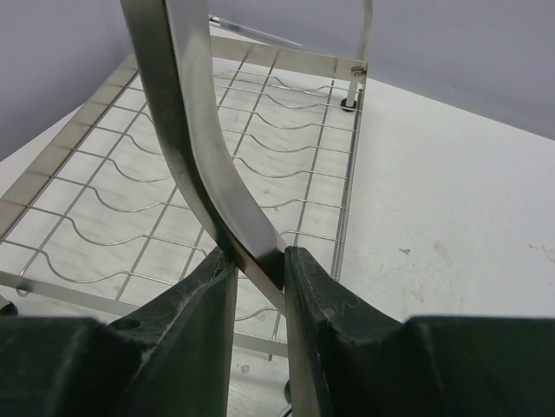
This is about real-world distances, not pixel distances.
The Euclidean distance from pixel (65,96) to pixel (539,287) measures 24.2 in.
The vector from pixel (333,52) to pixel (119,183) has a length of 16.3 in.
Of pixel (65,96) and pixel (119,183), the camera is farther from pixel (65,96).
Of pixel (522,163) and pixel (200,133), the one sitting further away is pixel (522,163).
